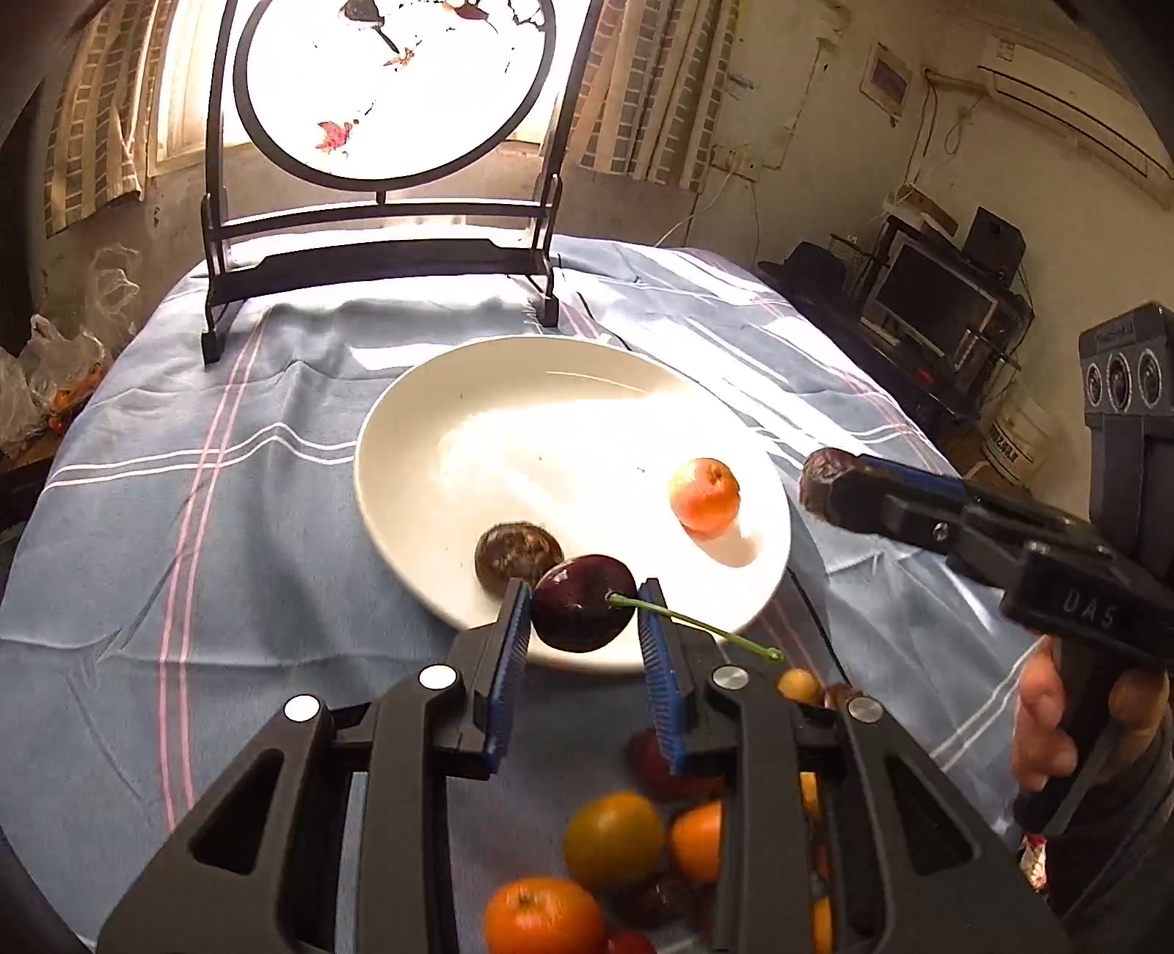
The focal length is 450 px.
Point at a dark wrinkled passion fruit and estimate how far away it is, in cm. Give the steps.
Position in the image: (518, 555)
Endpoints: (475, 571), (555, 539)
Apparent size = sqrt((555 - 475)^2 + (571 - 539)^2) = 86 px
True size ≈ 4.0 cm
Distance from the camera = focal length * true size / apparent size = 450 * 4.0 / 86 = 20.9 cm
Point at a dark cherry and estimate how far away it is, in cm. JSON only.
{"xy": [582, 604], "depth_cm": 11.4}
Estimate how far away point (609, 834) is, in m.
0.121
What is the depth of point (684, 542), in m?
0.259
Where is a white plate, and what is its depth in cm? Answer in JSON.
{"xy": [441, 441], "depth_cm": 27.1}
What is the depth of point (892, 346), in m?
1.002
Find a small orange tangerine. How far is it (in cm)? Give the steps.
Position in the image: (705, 496)
Endpoints: (683, 463), (727, 529)
Apparent size = sqrt((727 - 683)^2 + (529 - 463)^2) = 79 px
True size ≈ 4.6 cm
Distance from the camera = focal length * true size / apparent size = 450 * 4.6 / 79 = 26.2 cm
